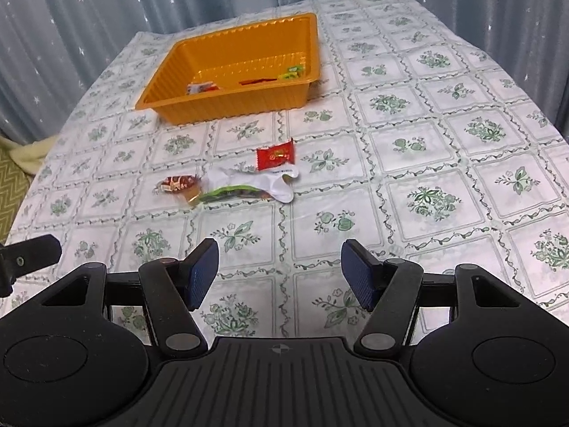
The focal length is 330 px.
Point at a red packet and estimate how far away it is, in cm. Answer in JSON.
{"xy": [276, 153], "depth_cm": 38.7}
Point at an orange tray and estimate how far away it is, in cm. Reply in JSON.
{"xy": [174, 61], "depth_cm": 56.3}
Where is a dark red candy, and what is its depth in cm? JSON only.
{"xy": [177, 182], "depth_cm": 38.6}
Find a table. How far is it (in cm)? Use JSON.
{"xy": [436, 143], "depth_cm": 35.6}
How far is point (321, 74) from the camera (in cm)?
51.3
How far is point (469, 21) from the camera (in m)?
0.879
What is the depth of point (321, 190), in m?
0.349
